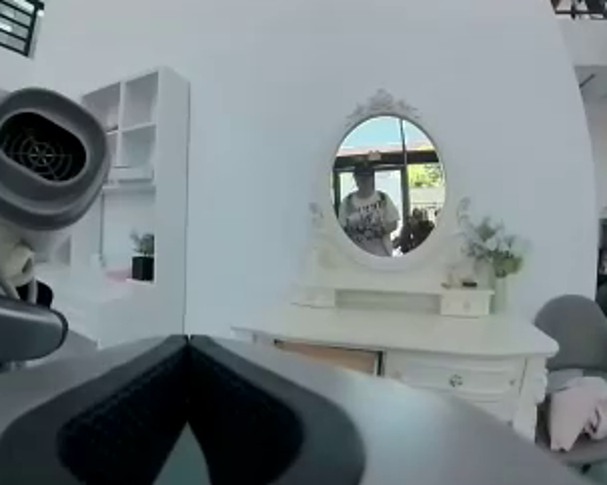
Question: Give me the depth of the spot at (355, 47). I need it in metres.
Answer: 1.24 metres.

Question: Estimate how far from the lens the spot at (319, 133) is. I need it in metres.
Answer: 1.31 metres.

Question: The spot at (355, 47) is how far from the spot at (303, 237) (metres)?
Answer: 0.88 metres.

Question: which one closer to camera, the spot at (37, 77) or the spot at (165, 315)?
Answer: The spot at (165, 315).

Question: Give me the depth of the spot at (431, 7). I need it in metres.
Answer: 1.17 metres.

Question: For this image, determine the depth of the spot at (303, 237). I need it in metres.
Answer: 1.36 metres.

Question: distance the spot at (431, 7) and the spot at (37, 77)
I need it in metres.
Answer: 3.07 metres.

Question: I want to know how far the spot at (351, 137) is from the camera. I need it in metres.
Answer: 1.28 metres.

